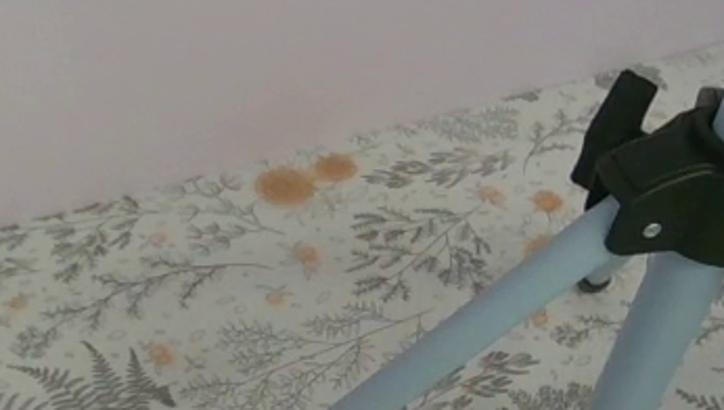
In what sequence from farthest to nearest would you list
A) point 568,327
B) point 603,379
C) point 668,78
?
point 668,78
point 568,327
point 603,379

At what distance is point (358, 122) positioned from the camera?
2.149ft

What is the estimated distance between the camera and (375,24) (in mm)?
607

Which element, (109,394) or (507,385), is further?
(507,385)

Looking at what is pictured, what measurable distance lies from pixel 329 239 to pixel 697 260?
1.161 feet

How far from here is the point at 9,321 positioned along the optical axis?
49.9 centimetres

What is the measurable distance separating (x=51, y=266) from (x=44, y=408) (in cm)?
10.8

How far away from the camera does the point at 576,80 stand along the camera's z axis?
735mm

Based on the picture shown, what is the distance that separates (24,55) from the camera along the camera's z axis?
49.8cm

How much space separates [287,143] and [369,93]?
0.218 ft

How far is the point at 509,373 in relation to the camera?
50.5cm

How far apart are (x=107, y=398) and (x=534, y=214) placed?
30.1 cm

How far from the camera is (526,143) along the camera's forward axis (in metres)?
0.669

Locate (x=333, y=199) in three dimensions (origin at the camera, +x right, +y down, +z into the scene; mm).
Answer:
(-20, -3, 605)

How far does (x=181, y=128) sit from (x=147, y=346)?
15.5cm

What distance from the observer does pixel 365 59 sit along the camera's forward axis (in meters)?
0.621

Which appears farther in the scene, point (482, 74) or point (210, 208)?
point (482, 74)

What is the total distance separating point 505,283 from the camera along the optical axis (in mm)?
253

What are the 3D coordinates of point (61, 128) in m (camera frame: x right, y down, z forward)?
(-0.183, -0.047, 0.538)

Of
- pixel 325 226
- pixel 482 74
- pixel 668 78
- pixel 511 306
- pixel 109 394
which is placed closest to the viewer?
pixel 511 306

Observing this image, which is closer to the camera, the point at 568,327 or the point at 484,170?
the point at 568,327

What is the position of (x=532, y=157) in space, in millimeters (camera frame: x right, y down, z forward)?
(116, -31, 656)

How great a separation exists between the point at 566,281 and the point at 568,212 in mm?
379
